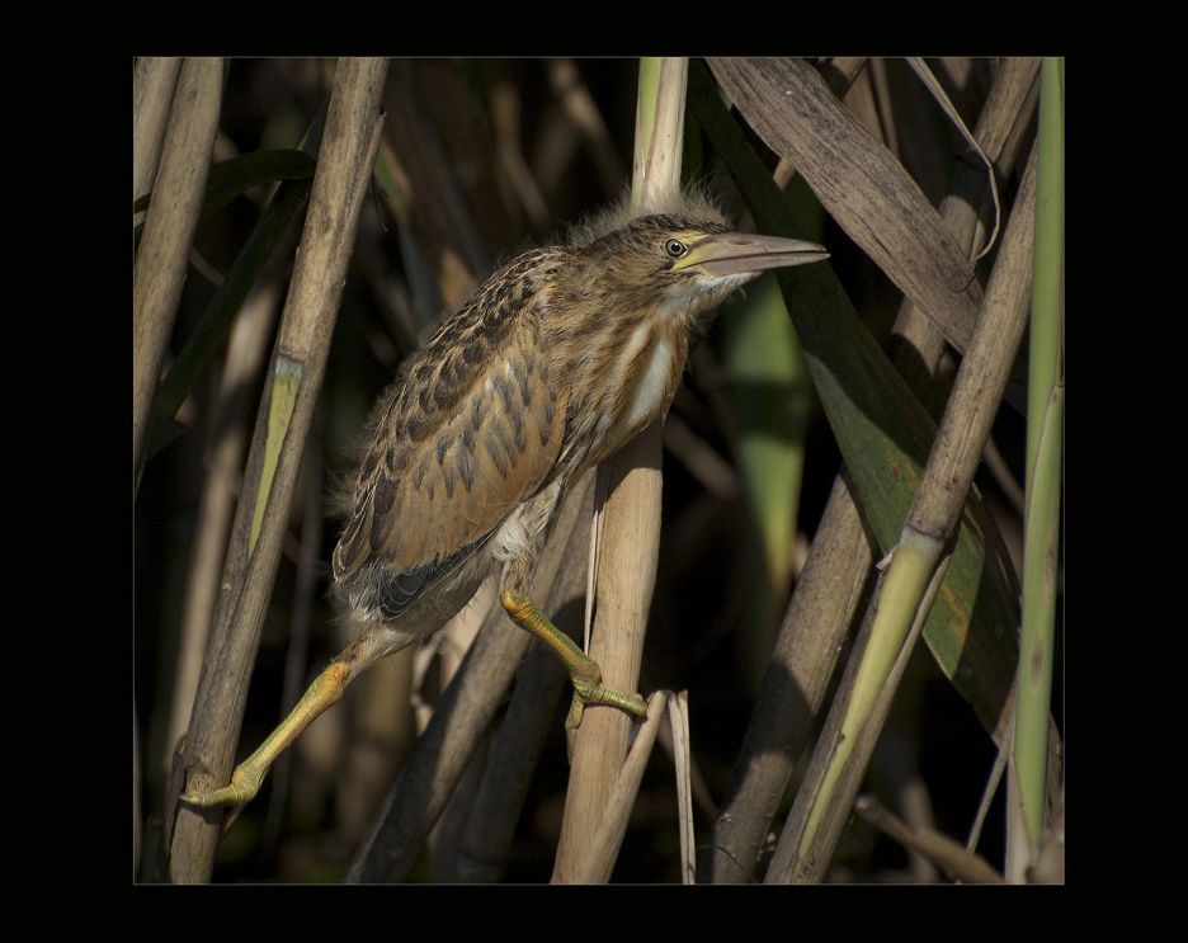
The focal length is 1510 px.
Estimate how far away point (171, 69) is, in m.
0.484
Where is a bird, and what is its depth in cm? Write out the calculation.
Location: (517, 434)
Endpoints: (227, 805), (705, 196)
Apparent span = √((705 - 227)² + (805 - 196)²) = 774 px
True span ≈ 26.0 cm
Distance from the camera = focal length × true span / apparent span = 1510 × 26.0 / 774 = 50.7 cm
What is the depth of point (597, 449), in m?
0.510
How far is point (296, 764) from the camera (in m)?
0.649
